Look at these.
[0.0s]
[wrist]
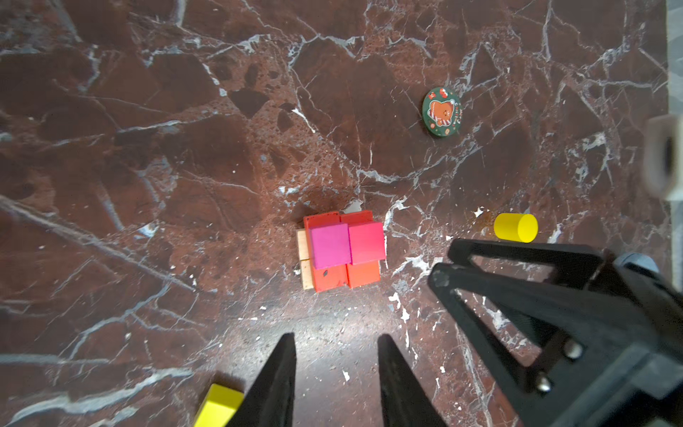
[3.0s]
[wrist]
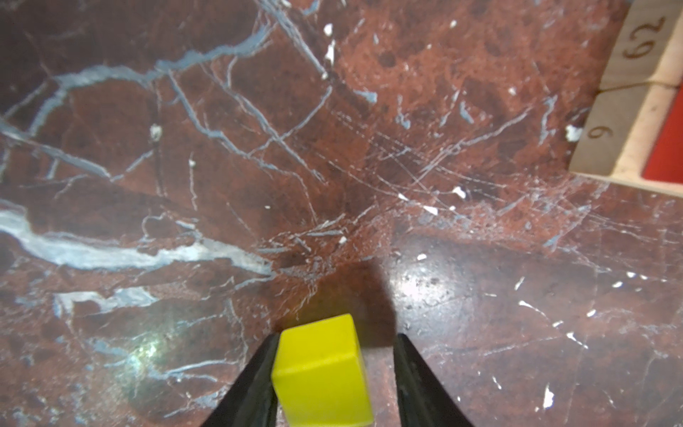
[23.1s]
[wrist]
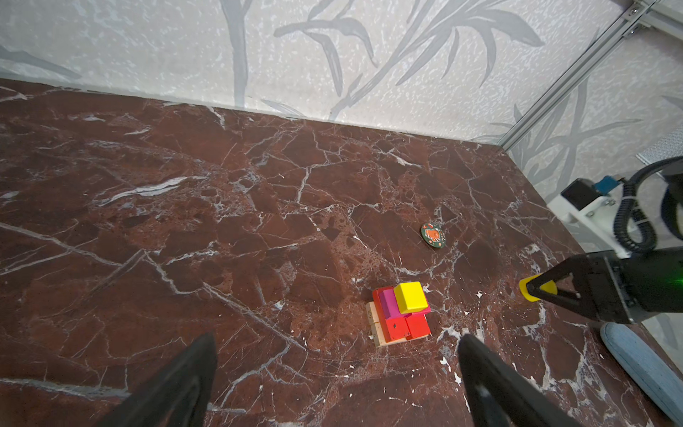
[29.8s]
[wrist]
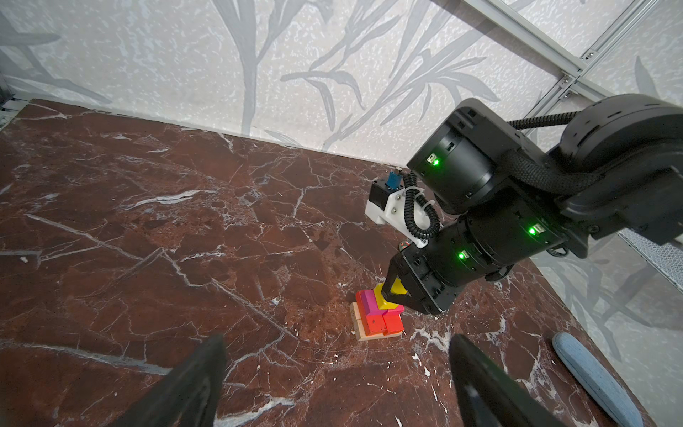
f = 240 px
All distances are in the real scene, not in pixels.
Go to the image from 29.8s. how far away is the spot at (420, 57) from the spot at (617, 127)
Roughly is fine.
515 millimetres.
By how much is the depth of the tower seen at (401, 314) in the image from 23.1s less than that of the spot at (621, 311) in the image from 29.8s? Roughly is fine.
280 millimetres.
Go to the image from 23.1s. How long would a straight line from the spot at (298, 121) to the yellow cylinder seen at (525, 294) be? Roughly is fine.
485 millimetres.
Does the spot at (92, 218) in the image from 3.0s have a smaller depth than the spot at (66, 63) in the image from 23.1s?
Yes.
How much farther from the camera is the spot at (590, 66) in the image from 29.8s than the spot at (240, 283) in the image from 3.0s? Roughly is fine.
542 millimetres.
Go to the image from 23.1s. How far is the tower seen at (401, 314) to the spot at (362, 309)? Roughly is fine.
57 millimetres.
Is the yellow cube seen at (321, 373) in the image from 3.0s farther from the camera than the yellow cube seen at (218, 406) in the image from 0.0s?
No.
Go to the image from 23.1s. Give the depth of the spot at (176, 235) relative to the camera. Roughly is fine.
303 millimetres.
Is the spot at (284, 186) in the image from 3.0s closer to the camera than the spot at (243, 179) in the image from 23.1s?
Yes.
